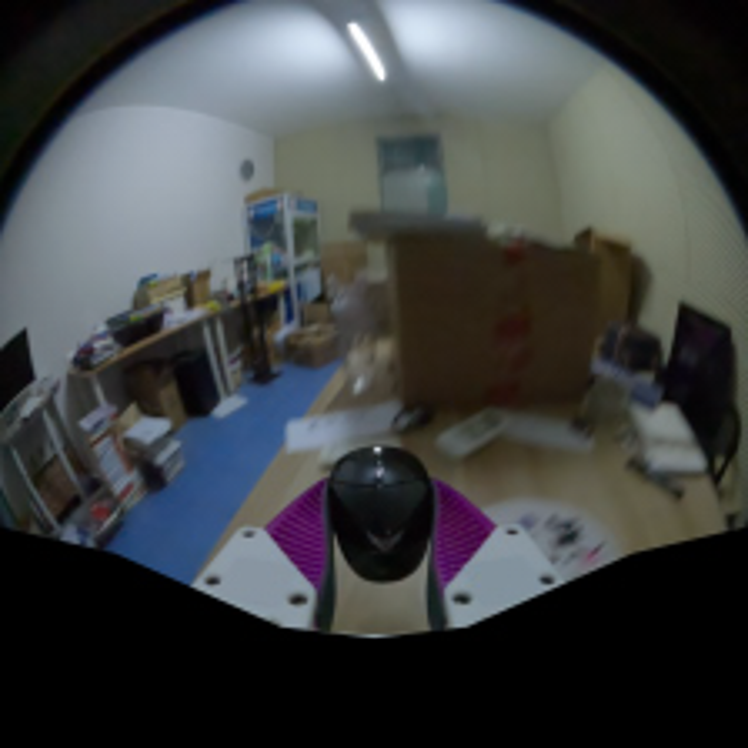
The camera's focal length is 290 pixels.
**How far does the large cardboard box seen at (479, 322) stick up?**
30.2 centimeters

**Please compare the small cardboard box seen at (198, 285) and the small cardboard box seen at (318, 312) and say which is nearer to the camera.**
the small cardboard box seen at (198, 285)

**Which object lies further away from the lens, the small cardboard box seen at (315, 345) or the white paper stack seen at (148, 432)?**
the small cardboard box

